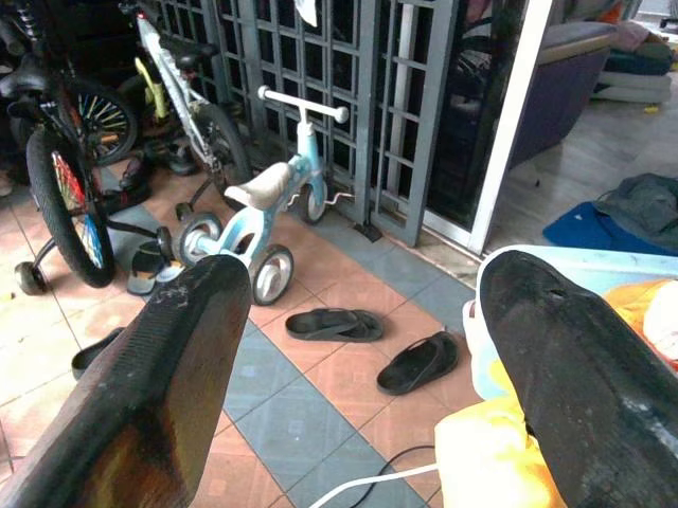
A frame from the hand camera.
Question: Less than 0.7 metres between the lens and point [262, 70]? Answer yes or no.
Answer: No

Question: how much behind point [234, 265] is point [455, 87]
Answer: Approximately 1.02 metres.

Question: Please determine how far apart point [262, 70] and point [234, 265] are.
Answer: Roughly 1.51 metres in a straight line.

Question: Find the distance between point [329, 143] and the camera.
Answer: The depth is 1.33 metres.

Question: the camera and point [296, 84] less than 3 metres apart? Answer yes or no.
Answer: Yes

